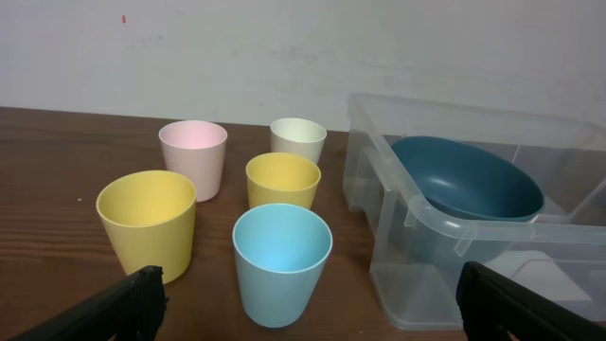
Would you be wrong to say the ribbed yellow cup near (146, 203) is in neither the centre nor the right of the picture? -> No
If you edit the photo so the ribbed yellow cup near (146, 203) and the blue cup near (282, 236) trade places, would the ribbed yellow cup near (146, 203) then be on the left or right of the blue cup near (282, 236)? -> Right
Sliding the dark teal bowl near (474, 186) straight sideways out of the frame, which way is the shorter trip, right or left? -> Right
